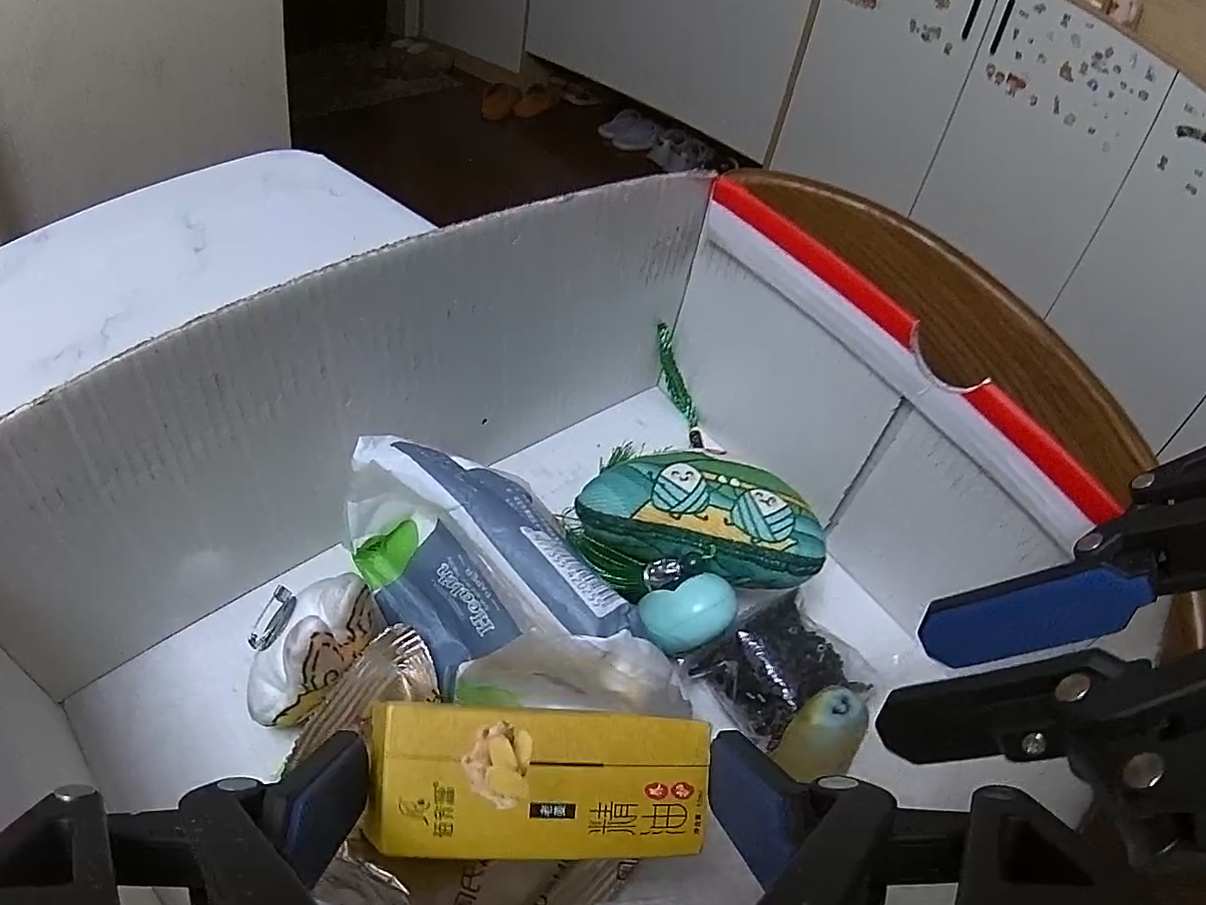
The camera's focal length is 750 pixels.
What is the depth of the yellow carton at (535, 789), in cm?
14.7
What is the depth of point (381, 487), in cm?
21.1
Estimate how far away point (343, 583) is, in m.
0.21
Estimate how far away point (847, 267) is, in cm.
21.4
